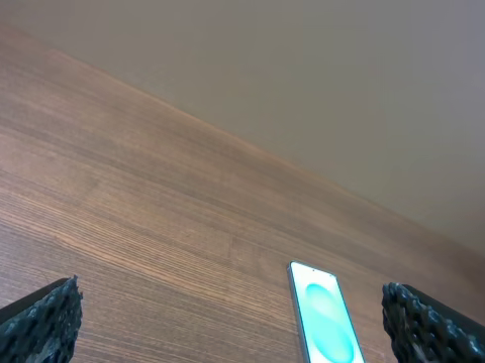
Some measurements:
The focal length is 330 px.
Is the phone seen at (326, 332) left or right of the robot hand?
right
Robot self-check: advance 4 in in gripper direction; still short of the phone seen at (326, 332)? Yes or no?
yes
